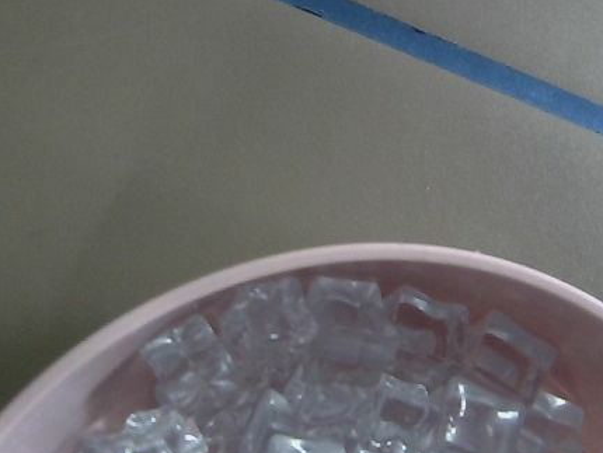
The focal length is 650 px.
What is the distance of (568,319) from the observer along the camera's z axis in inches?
6.01

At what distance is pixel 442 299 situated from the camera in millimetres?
187

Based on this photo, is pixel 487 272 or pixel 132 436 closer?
pixel 487 272

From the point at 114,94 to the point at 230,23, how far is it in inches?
1.84

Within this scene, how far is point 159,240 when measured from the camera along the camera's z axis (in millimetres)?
230

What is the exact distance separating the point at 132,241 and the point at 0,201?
0.045 metres

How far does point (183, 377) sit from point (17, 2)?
13.8cm

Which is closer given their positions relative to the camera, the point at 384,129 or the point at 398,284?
the point at 398,284

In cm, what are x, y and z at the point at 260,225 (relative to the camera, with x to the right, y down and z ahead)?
(-1.4, -0.1, 23.1)

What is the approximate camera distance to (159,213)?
230 millimetres

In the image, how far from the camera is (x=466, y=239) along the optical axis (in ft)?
0.772

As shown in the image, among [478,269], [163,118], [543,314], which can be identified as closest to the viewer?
[478,269]

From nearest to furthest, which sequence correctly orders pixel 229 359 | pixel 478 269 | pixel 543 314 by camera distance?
pixel 478 269
pixel 543 314
pixel 229 359

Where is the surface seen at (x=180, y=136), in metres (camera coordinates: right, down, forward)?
(-0.042, -0.031, 0.228)

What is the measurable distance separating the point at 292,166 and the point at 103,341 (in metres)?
0.112

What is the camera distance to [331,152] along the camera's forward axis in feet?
0.757

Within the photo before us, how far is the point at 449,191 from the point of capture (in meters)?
0.234

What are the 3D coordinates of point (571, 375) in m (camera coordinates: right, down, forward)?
(0.079, 0.044, 0.186)

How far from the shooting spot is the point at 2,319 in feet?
0.753

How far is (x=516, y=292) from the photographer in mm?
151

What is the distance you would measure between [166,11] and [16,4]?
49 mm

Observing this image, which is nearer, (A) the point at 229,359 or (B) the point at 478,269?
(B) the point at 478,269

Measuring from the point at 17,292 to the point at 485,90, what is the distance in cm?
17.8
